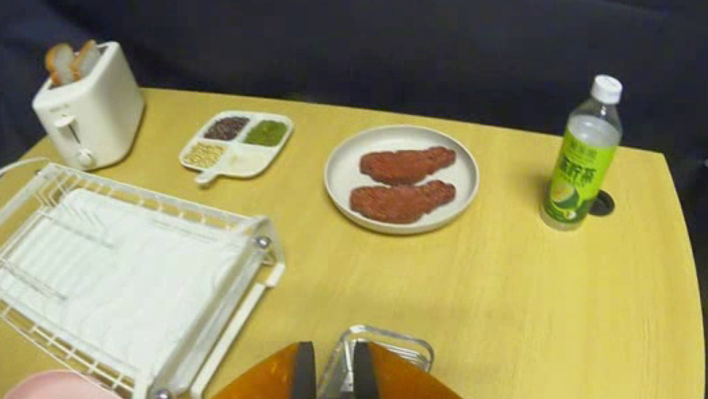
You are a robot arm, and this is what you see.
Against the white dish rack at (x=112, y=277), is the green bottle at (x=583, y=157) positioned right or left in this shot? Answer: right
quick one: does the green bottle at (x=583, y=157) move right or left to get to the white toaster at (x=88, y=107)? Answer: left
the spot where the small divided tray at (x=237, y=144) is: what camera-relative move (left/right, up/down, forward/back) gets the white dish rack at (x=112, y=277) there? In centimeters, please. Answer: right by 12.1 cm, up by 19.8 cm, forward by 18.2 cm
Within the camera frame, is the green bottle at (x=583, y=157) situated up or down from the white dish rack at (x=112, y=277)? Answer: up
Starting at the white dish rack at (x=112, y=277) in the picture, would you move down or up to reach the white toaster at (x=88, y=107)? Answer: up
